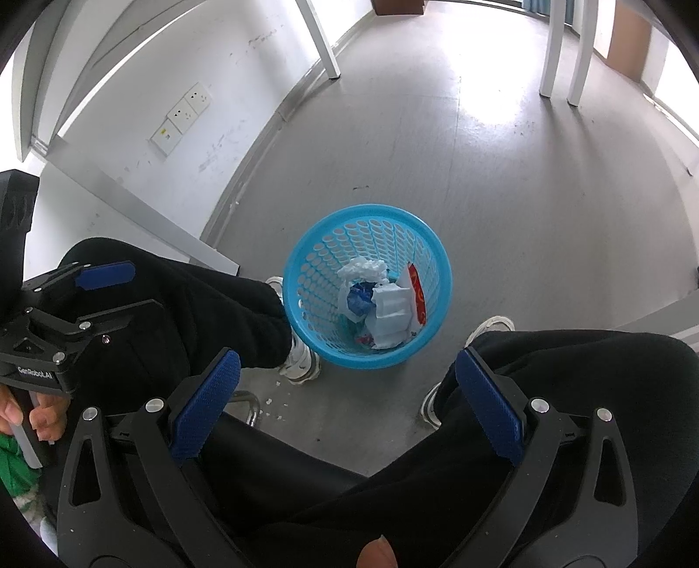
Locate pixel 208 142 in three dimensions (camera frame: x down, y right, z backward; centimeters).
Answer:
(-49.8, -51.2, -78.1)

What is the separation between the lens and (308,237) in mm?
476

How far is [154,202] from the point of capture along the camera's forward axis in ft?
2.11

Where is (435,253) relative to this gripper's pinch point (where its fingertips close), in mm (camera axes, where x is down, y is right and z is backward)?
(-78, 129, -268)

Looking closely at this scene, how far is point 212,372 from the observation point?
8.7 centimetres

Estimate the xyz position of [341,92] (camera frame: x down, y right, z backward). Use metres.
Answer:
(-0.963, -0.043, -1.137)

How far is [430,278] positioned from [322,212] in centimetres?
51.0

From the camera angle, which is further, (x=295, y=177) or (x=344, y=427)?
(x=295, y=177)

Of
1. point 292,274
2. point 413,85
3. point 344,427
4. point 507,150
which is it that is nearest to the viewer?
point 292,274

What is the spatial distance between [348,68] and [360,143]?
0.81m

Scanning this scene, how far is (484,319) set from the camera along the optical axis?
0.60 meters

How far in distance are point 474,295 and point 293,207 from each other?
0.63m

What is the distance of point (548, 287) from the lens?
58.7cm

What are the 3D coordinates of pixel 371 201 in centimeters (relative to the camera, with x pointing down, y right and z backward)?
(-24.6, 6.5, -81.8)

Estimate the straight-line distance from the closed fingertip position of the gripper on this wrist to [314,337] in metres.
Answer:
0.29

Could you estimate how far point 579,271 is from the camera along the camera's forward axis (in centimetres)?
57.2

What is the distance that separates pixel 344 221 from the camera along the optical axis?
1.571 ft

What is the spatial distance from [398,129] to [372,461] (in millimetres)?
1100

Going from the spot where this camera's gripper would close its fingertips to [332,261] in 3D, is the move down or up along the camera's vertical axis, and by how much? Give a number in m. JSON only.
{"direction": "up", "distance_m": 0.076}

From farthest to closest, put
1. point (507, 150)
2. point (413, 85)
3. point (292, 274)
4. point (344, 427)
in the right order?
1. point (413, 85)
2. point (507, 150)
3. point (344, 427)
4. point (292, 274)

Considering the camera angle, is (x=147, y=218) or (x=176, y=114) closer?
(x=147, y=218)

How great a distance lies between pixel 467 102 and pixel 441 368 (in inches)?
43.48

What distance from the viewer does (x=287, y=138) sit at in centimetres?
105.7

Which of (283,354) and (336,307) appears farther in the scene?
(336,307)

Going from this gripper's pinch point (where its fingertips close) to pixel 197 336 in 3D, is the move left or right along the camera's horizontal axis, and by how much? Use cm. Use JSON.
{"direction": "left", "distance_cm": 19.3}

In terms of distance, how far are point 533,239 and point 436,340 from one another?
0.42m

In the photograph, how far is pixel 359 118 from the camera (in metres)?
1.01
